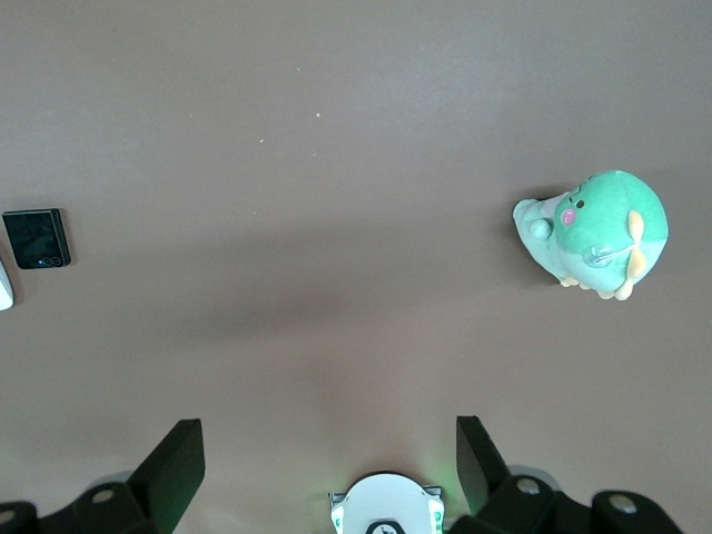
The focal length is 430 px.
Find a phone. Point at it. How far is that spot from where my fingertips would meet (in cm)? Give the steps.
Where the fingertips would meet: at (330, 425), depth ≈ 16.4 cm
Phone: at (37, 239), depth ≈ 60.1 cm
Ahead = object depth - fingertip depth = 60.1 - 16.4 = 43.7 cm
Right of the fingertips ≈ -44.2 cm
Down from the fingertips ≈ -10.1 cm
Total distance = √(ahead² + right² + down²) = √(43.7² + (-44.2)² + (-10.1)²) = 63.0 cm
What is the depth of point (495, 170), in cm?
57.1
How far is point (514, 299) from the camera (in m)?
0.617
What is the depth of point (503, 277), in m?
0.609
